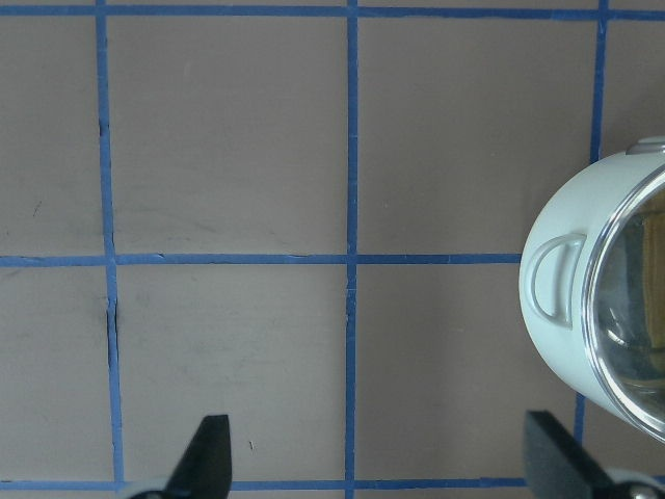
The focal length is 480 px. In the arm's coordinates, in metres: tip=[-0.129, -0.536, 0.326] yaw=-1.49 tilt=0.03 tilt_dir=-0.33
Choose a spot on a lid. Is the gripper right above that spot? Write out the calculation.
Lid: at (624, 280)
Where the gripper would land: (344, 282)
Offset right in the picture ≈ 0.265 m
Offset up in the picture ≈ 0.004 m
Picture right, in the arm's axes = (cos(yaw), sin(yaw)) = (cos(-1.49), sin(-1.49)) = (0.081, -0.997)
Picture up, in the arm's axes = (-sin(yaw), cos(yaw)) = (0.997, 0.081)
Move = offset right × picture right + offset up × picture up = 0.265 × (0.081, -0.997) + 0.004 × (0.997, 0.081) = (0.025, -0.264) m
New position = tip + move = (-0.129, -0.536) + (0.025, -0.264) = (-0.104, -0.800) m
Length of the move = √(0.025² + (-0.264)²) = 0.265 m
Lined up (within 0.02 m)? 0.265 ≥ 0.02, so no
